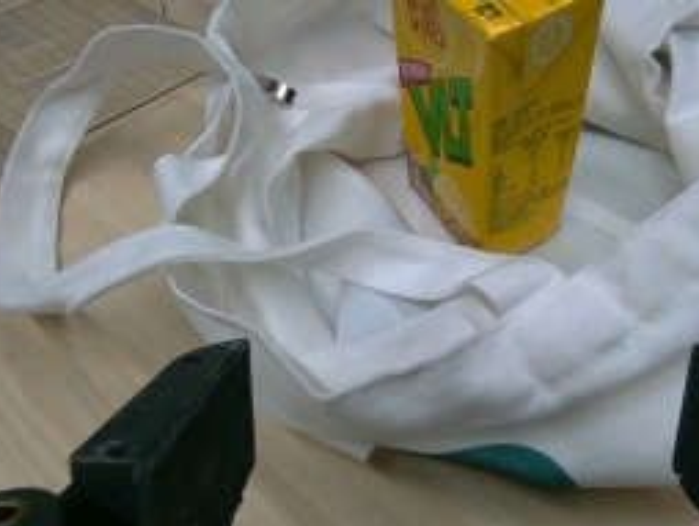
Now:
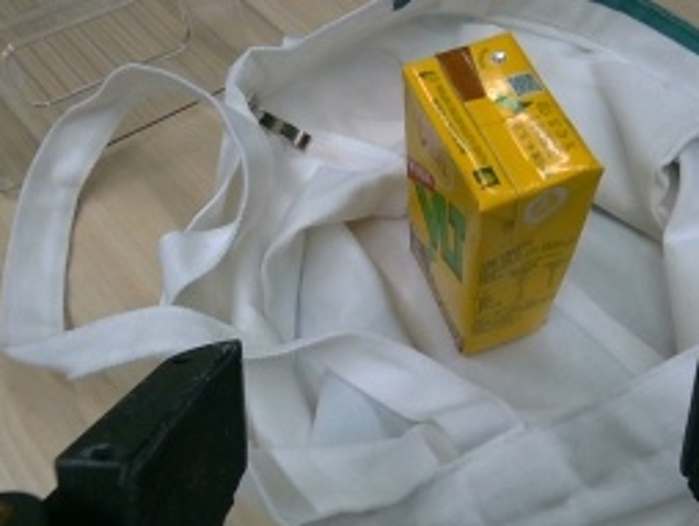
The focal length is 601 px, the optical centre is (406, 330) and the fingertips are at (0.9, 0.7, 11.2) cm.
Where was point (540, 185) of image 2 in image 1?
[545, 12]
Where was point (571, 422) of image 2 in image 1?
[614, 256]
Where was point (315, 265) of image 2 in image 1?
[316, 201]
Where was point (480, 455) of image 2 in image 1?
[522, 311]
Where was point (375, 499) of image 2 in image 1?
[418, 358]
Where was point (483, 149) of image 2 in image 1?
out of view
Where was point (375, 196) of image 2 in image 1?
[369, 127]
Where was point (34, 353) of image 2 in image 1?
[28, 297]
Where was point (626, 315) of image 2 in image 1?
[638, 214]
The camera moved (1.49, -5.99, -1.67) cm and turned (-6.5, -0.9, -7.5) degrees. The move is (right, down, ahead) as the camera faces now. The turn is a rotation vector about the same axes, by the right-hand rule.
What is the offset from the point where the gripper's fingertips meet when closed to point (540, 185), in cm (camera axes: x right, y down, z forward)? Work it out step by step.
Match in image 1: (545, 12)
Lens distortion: small
Corrected for the turn = (545, 12) rotated by (6.5, 0.9, 7.5) degrees = (613, -59)
Disparity in y = -59 - 185 = -244 px
Pixels from centre = -59 - 330 = -389 px
Depth = (focal length · move down - pixels from centre · move ahead) / disparity = (601 · (-5.99) - (-389) · (-1.67)) / (-244) = (-3599.99 - 649.63) / (-244) = -4249.62 / (-244) = 17.4 cm
Right of the camera = (x - centre x) · depth / focal length = (540 - 406) · 17.4 / 601 = 3.9 cm
Down from the camera = (y - centre y) · depth / focal length = (185 - 330) · 17.4 / 601 = -4.2 cm
From the fingertips = (right, down, depth) - fingertips = (3.9, -4.2, 17.4) - (0.9, 0.7, 11.2) = (3.0, -4.9, 6.2) cm
Would the fingertips close on that exact spot? no
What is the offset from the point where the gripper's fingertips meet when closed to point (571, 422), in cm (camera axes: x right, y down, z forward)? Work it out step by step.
Match in image 1: (614, 256)
Lens distortion: small
Corrected for the turn = (614, 256) rotated by (6.5, 0.9, 7.5) degrees = (641, 214)
Disparity in y = 214 - 422 = -208 px
Pixels from centre = 214 - 330 = -116 px
Depth = (focal length · move down - pixels from centre · move ahead) / disparity = (601 · (-5.99) - (-116) · (-1.67)) / (-208) = (-3599.99 - 193.72) / (-208) = -3793.71 / (-208) = 18.2 cm
Right of the camera = (x - centre x) · depth / focal length = (571 - 406) · 18.2 / 601 = 5.0 cm
Down from the camera = (y - centre y) · depth / focal length = (422 - 330) · 18.2 / 601 = 2.8 cm
From the fingertips = (right, down, depth) - fingertips = (5.0, 2.8, 18.2) - (0.9, 0.7, 11.2) = (4.1, 2.1, 7.0) cm
Would the fingertips close on that exact spot? no
